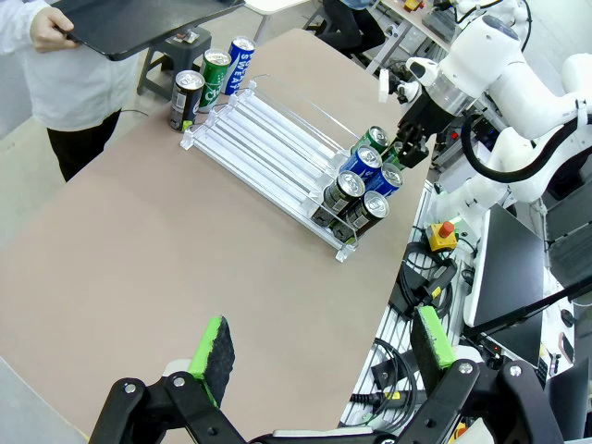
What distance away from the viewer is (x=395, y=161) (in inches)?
24.19

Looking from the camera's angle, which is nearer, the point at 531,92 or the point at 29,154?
the point at 531,92

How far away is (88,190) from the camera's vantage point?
1.566 ft

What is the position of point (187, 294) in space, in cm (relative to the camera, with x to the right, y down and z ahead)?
(-16.3, 10.4, 47.9)

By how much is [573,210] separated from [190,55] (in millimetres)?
3943

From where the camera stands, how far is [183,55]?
1.454m

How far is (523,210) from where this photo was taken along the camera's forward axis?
3028mm

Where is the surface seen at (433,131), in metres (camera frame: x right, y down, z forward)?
(0.243, -0.166, 0.541)

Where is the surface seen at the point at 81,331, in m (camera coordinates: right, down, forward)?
(-0.299, 0.148, 0.385)

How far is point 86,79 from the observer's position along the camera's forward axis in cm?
56.4

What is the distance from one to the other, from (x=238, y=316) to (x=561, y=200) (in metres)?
4.001

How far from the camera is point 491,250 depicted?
1.012m

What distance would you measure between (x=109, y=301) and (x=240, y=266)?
215mm

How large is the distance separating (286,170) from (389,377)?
1.703ft

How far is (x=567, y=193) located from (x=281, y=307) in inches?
146.93

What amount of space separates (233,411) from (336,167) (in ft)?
1.733

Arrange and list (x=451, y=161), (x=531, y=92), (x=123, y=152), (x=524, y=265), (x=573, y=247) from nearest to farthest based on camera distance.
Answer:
(x=531, y=92) < (x=123, y=152) < (x=524, y=265) < (x=451, y=161) < (x=573, y=247)

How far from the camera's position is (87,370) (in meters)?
0.366

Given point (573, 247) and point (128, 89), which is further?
point (573, 247)

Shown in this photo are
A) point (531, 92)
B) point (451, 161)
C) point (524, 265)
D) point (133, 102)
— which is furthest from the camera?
point (451, 161)

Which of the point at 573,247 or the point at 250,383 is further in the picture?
the point at 573,247

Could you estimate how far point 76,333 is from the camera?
1.251 feet

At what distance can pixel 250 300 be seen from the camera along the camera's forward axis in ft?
1.698
